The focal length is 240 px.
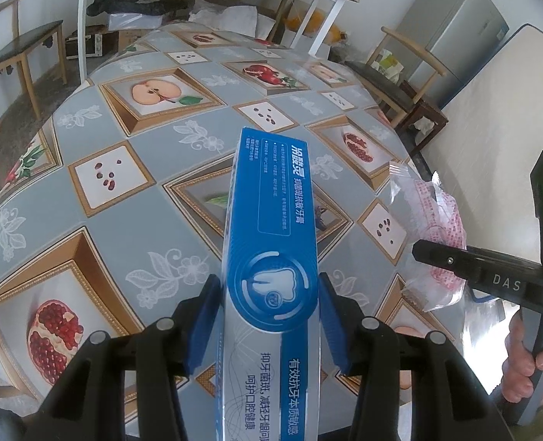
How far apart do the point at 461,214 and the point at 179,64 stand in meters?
1.721

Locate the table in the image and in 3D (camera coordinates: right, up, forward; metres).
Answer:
(121, 223), at (-0.114, -0.002, 0.154)

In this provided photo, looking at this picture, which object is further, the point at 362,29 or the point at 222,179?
the point at 362,29

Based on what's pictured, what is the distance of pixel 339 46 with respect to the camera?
1.412 meters

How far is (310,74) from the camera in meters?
0.449

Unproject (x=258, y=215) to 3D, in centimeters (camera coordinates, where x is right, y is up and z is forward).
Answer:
(-0.7, 0.3, 11.7)

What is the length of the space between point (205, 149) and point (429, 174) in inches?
73.09

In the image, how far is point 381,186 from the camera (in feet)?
0.983

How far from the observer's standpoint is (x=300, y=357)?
0.093 m

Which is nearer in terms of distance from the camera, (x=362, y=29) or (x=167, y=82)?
(x=167, y=82)

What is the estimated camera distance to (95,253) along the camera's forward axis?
0.135 m

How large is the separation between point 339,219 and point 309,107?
0.211m

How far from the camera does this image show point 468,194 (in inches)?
46.81

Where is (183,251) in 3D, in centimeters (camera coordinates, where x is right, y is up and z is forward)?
(-6.4, -2.2, 16.4)

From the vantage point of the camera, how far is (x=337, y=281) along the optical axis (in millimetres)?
197

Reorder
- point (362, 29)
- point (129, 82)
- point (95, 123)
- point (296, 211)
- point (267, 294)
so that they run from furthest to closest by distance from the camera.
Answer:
point (362, 29), point (129, 82), point (95, 123), point (296, 211), point (267, 294)

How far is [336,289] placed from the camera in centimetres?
19.2

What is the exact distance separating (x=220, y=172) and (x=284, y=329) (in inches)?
6.26
